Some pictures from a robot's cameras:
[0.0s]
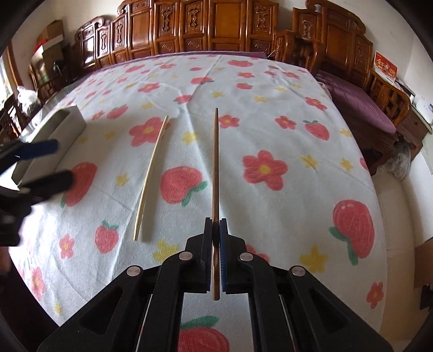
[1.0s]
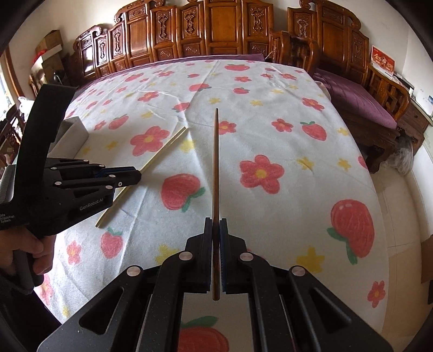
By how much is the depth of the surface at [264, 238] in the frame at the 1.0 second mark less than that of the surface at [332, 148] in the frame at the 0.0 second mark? 60 mm.
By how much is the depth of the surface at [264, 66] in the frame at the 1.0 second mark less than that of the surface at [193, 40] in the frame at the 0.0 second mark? 440 mm.
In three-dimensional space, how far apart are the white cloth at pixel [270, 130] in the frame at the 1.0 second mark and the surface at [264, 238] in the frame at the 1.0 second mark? 167 mm.
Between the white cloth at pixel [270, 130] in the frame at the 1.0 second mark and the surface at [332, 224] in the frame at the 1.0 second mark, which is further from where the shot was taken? The white cloth at pixel [270, 130] in the frame at the 1.0 second mark.
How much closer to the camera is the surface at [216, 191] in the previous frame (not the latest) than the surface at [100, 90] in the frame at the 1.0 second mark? 340 mm.
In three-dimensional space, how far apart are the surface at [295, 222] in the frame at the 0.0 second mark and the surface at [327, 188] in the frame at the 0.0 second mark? 68 mm.
